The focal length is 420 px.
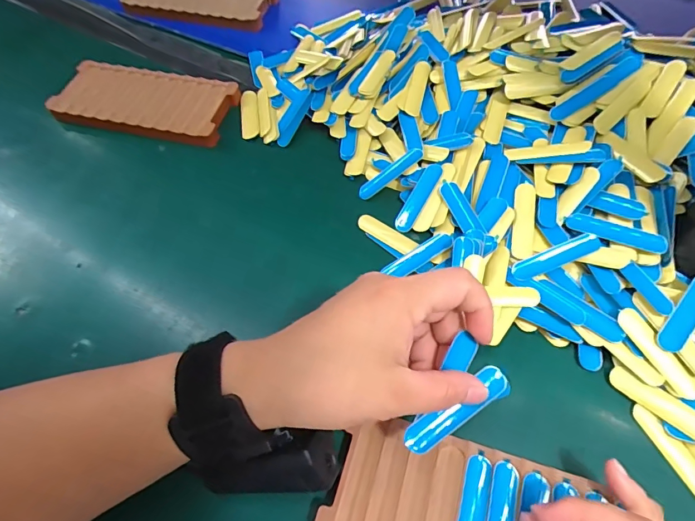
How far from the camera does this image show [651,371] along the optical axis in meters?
0.263

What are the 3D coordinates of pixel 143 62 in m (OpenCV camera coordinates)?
(-0.215, -0.209, 0.445)

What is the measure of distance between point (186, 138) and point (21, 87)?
1.017ft

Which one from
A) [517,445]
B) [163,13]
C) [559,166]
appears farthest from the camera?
[163,13]

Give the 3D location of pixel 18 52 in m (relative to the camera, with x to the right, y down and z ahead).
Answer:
(-0.416, -0.262, 0.532)

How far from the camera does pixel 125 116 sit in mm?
395

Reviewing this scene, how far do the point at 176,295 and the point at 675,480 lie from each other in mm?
340

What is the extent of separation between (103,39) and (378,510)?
0.556m

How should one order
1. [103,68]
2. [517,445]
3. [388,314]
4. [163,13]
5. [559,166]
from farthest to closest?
[163,13], [103,68], [559,166], [517,445], [388,314]

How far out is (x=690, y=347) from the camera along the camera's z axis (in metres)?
0.264

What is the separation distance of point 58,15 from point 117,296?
453 millimetres

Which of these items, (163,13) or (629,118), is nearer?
(629,118)

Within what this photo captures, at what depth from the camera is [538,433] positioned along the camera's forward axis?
0.861ft

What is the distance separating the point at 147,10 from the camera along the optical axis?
1.645ft

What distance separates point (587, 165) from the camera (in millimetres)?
321

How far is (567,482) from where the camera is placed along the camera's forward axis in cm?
23.3

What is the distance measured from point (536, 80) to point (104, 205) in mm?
384

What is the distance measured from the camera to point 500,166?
33.9cm

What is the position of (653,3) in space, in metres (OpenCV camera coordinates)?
(0.349, -0.293, 0.481)

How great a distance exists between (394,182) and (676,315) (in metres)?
0.216

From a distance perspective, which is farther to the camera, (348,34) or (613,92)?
(348,34)

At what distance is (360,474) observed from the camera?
0.790 ft

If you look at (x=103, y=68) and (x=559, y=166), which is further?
(x=103, y=68)
